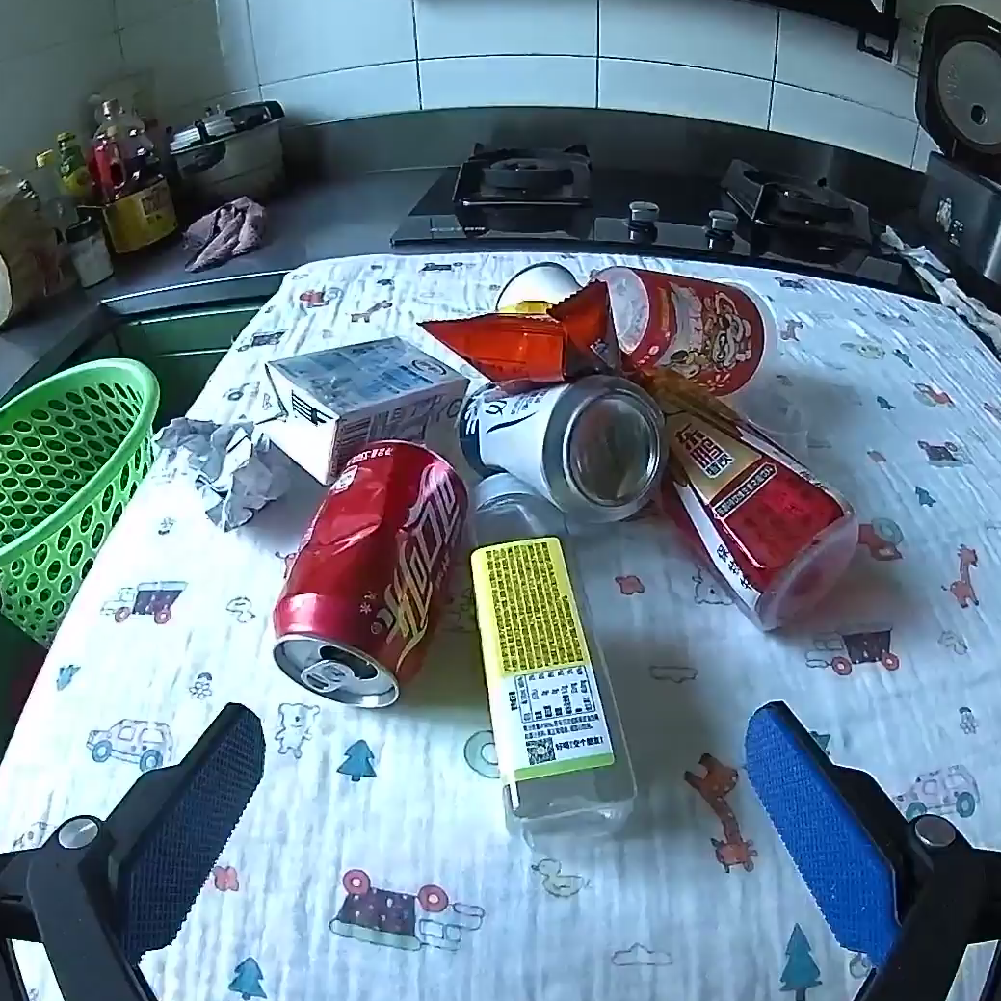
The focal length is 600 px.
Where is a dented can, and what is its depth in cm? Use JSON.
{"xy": [364, 592], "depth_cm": 22.0}
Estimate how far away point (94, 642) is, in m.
0.277
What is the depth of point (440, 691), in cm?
25.8
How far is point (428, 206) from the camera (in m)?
0.767
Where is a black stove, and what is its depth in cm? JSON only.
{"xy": [509, 197], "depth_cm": 75.6}
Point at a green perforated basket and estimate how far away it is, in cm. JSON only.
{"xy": [32, 492], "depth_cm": 49.1}
